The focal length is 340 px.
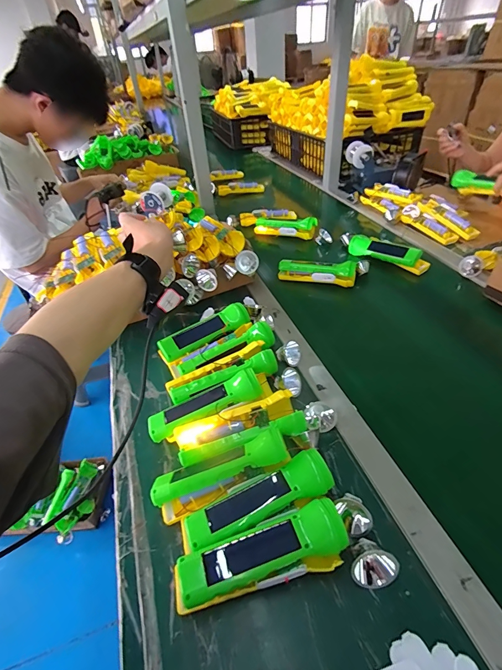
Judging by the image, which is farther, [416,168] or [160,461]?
[416,168]

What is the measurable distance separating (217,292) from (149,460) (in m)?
0.374

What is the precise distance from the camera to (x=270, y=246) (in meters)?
0.956

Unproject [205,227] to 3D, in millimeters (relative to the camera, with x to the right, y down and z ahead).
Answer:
(-96, -227, 715)

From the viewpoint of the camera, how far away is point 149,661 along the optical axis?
0.300 m

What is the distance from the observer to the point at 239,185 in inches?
46.92

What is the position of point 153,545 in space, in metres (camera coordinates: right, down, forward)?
(-0.109, 0.234, 0.373)

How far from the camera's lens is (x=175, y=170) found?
1.321 meters

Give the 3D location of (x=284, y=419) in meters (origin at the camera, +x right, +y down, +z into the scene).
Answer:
(0.042, 0.107, 0.426)

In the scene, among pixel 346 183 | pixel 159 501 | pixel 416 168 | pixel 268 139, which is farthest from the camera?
pixel 268 139

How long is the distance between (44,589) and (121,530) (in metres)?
0.949

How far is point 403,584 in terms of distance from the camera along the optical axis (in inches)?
12.75

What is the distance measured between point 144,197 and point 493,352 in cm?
87.6

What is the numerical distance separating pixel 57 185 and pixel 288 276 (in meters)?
0.939

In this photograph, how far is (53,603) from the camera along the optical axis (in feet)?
3.252

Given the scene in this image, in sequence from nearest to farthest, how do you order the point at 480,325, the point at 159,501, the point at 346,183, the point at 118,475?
the point at 159,501
the point at 118,475
the point at 480,325
the point at 346,183

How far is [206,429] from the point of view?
1.460ft

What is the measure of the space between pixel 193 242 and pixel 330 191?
700mm

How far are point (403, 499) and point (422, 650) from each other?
0.130m

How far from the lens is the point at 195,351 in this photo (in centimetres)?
57.0

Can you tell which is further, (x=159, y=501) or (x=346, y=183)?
(x=346, y=183)

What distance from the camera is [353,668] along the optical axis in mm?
284

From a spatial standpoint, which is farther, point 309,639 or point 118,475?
point 118,475
